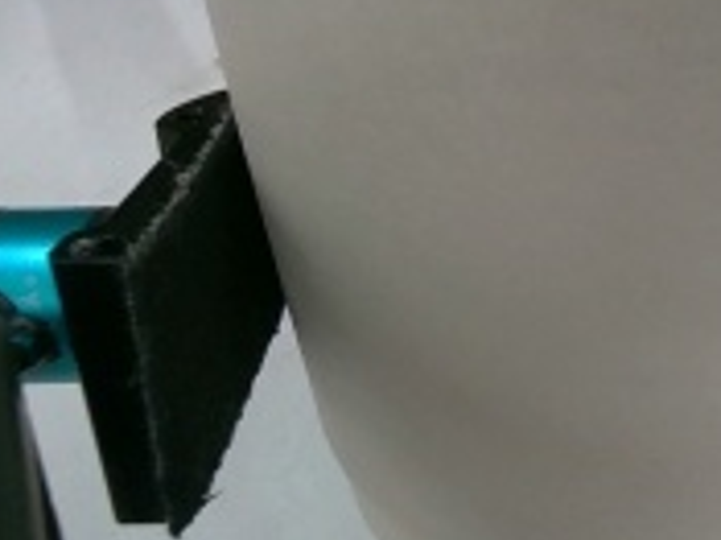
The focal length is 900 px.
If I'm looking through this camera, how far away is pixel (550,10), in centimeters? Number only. 5.0
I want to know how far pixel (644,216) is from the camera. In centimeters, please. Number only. 5.8
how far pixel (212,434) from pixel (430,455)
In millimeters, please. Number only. 21
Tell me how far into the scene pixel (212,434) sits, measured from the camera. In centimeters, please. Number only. 9.1
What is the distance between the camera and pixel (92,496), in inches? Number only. 8.2
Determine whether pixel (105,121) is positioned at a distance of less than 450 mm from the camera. yes
